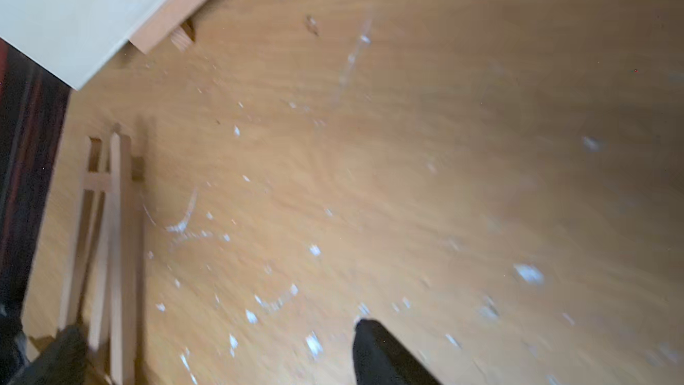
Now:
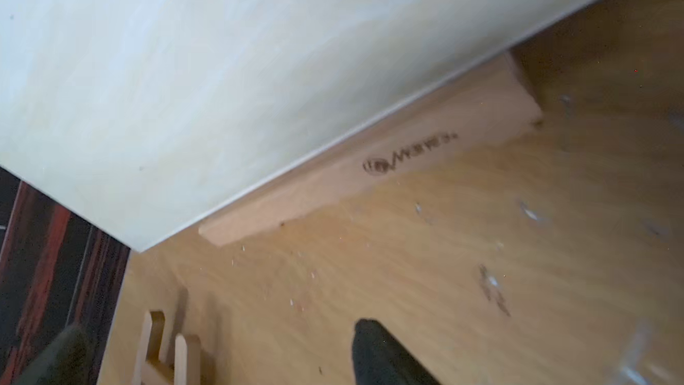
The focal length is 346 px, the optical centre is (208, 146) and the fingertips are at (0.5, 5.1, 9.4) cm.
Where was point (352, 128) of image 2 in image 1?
out of view
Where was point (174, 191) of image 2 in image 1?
[106, 7]
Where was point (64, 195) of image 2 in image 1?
[4, 24]
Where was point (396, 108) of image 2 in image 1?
out of view
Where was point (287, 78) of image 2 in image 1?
out of view
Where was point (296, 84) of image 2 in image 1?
out of view
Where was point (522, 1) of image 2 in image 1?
out of view
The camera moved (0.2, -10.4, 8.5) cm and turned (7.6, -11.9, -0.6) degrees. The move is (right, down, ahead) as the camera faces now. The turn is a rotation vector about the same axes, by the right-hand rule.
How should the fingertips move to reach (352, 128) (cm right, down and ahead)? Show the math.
Match in image 1: out of view, so can't triangulate
Depth by eye: about 17.0 cm
Right of the camera = (x - centre x) * depth / focal length = (352 - 208) * 17.0 / 346 = 7.1 cm
Down from the camera = (y - centre y) * depth / focal length = (128 - 146) * 17.0 / 346 = -0.9 cm
Offset = (right, down, depth) - fingertips = (7.1, -0.9, 17.0) - (0.5, 5.1, 9.4) = (6.6, -6.0, 7.6) cm
Between the fingers? no
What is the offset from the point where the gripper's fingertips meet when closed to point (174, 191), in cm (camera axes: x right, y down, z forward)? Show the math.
Match in image 1: (106, 7)
Lens distortion: small, but non-square pixels can throw off triangulation
Depth by eye: about 25.1 cm
Right of the camera: about -2.5 cm
Down from the camera: about 3.1 cm
Offset = (right, down, depth) - fingertips = (-2.5, 3.1, 25.1) - (0.5, 5.1, 9.4) = (-3.0, -2.0, 15.7) cm
Between the fingers? no
